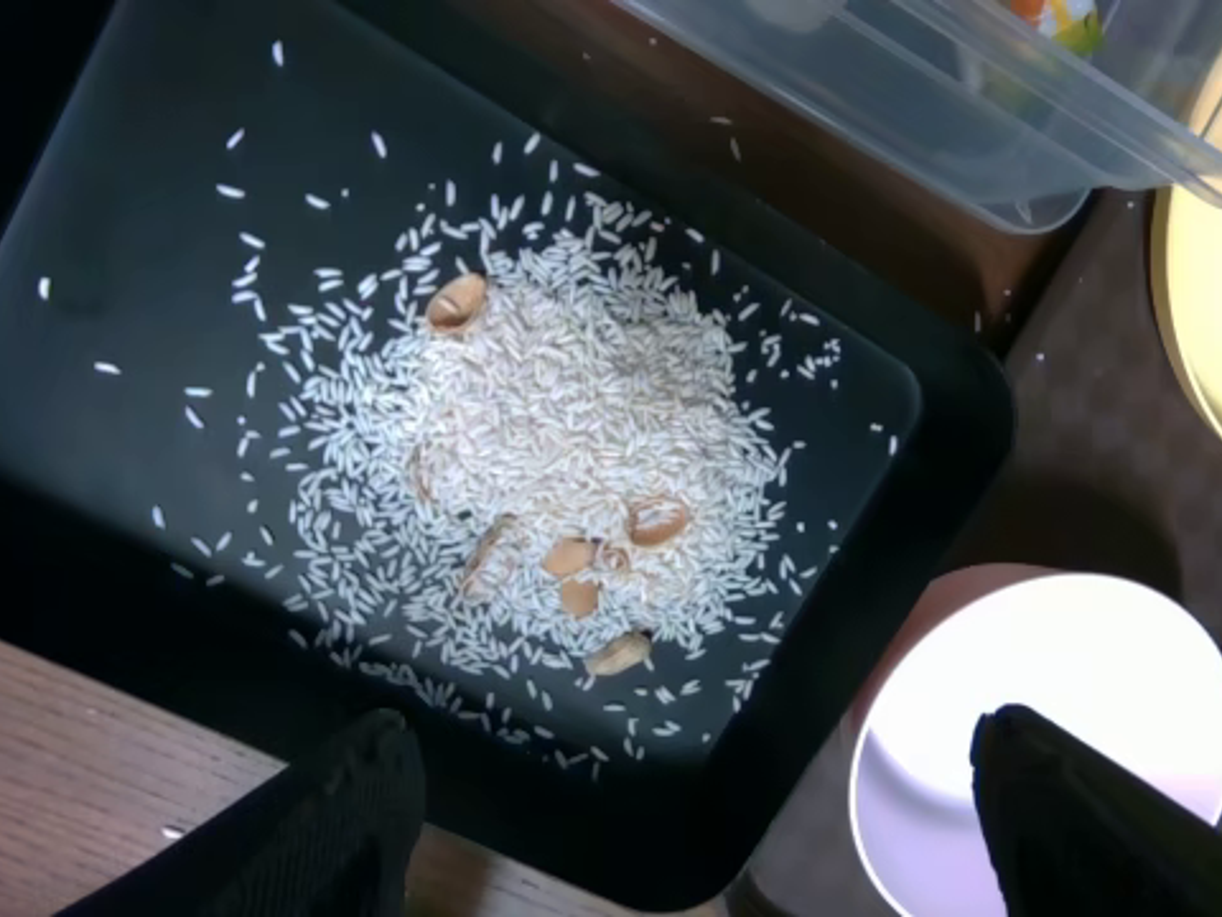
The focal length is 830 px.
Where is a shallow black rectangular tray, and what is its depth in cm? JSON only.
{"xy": [36, 182], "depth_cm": 21.4}
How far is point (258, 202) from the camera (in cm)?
22.2
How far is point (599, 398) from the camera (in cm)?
24.1
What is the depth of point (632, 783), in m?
0.27
